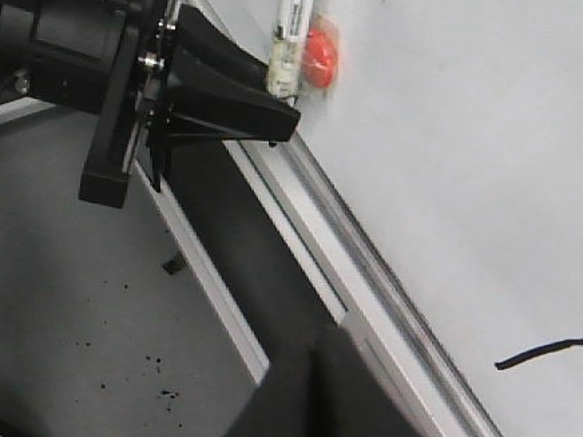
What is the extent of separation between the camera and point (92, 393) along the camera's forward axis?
1.146 meters

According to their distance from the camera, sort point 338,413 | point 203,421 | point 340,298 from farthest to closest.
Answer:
point 203,421 → point 340,298 → point 338,413

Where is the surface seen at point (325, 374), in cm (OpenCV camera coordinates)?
(0.5, 2.2, 9.3)

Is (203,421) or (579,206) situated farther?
(203,421)

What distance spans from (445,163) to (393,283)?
0.102 metres

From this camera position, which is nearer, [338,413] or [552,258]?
[338,413]

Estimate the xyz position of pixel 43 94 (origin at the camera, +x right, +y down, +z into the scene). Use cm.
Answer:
(-11.2, -5.6, 30.2)

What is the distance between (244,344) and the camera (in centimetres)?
71.4

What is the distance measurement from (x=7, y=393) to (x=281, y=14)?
103.0cm

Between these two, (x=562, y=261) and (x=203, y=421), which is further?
(x=203, y=421)

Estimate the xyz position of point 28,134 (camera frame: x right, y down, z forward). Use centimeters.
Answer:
(-53.8, -17.3, 137.0)

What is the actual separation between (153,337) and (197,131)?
0.952 meters

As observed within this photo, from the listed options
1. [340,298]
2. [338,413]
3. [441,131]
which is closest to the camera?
[338,413]

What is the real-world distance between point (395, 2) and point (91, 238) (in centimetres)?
112.1

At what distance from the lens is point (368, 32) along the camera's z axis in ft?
0.905

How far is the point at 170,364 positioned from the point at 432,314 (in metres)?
0.934

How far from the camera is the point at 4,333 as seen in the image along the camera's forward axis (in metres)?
1.173

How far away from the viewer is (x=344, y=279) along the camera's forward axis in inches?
15.71

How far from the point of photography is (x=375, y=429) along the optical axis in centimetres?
8.0

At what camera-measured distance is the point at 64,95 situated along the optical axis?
300 millimetres

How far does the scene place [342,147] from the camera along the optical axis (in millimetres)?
336

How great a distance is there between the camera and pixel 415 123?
0.891ft

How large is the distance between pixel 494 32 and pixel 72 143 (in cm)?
127.5
